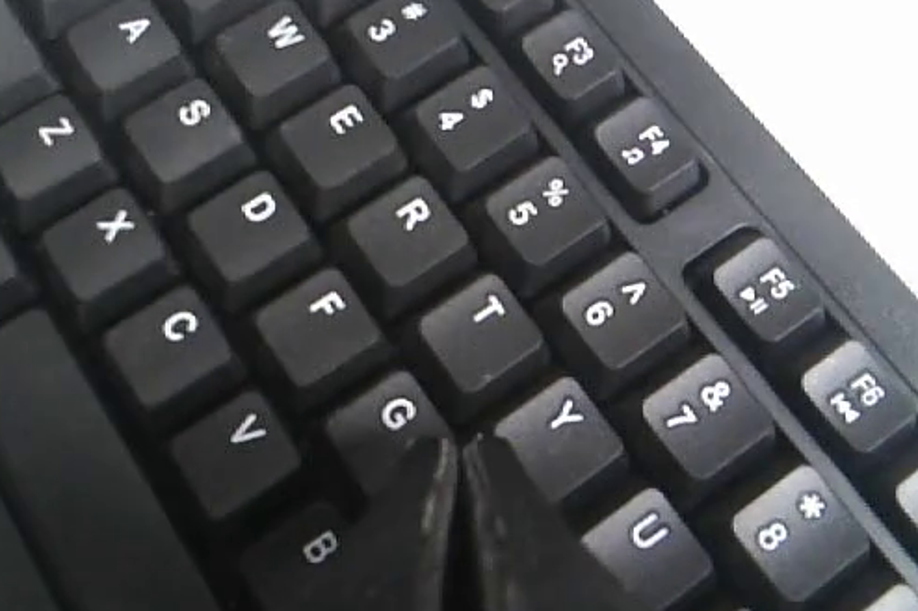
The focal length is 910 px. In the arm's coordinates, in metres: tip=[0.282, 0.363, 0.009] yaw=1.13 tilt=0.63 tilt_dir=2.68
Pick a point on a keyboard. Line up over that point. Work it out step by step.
Keyboard: at (255, 190)
Going straight down, the gripper lands at: (458, 553)
Error right in the image: about -0.030 m
Error up in the image: about 0.052 m
Image right, in the arm's axes = (cos(yaw), sin(yaw)) = (cos(1.13), sin(1.13)) = (0.427, 0.904)
Image up, in the arm's axes = (-sin(yaw), cos(yaw)) = (-0.904, 0.427)
Move = error right * image right + error up * image up = -0.030 * (0.427, 0.904) + 0.052 * (-0.904, 0.427) = (-0.060, -0.005) m
Target = tip + move = (0.282, 0.363) + (-0.060, -0.005) = (0.222, 0.358) m
Distance to move = sqrt((-0.060)^2 + (-0.005)^2) = 0.060 m
Already lined up (within 0.02 m)? 0.060 >= 0.02, so no
